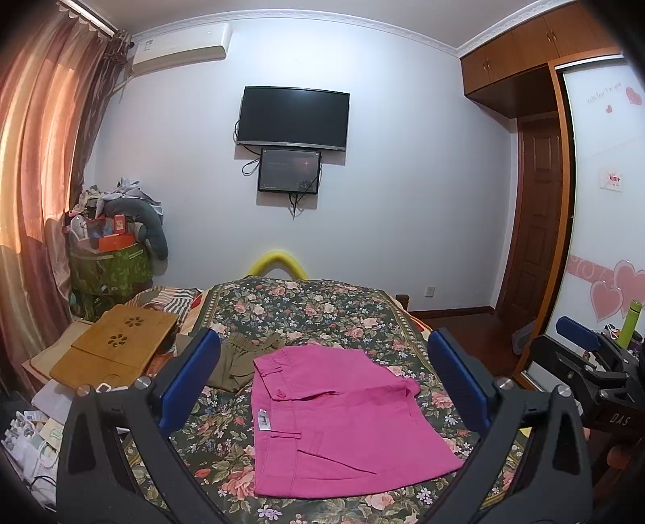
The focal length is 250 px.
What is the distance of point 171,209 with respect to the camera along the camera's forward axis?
1.561 metres

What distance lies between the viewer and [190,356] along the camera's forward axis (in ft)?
0.279

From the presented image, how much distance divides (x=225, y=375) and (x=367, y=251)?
4.783 feet

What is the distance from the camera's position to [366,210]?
1769 mm

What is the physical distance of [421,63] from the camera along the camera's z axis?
1.497 metres

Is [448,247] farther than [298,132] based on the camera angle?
Yes

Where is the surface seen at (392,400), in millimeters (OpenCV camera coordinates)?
(144, 295, 449)

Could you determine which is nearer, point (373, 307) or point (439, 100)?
point (373, 307)

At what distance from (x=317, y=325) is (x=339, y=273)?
101.7 centimetres

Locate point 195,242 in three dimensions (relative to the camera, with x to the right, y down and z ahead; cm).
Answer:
(-94.0, -13.1, 165.1)

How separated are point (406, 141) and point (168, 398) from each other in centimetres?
199.5

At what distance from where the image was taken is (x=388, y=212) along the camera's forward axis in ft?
5.897

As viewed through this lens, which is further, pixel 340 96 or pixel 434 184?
pixel 434 184

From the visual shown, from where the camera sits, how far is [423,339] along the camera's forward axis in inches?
28.43

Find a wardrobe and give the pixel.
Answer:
(605, 242)

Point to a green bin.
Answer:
(109, 270)

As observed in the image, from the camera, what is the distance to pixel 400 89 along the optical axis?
5.098ft

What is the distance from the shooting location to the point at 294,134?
149.3 centimetres

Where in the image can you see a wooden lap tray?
(117, 347)

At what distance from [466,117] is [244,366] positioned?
2405mm

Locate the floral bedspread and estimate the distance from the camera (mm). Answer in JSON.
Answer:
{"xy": [306, 310], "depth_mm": 927}
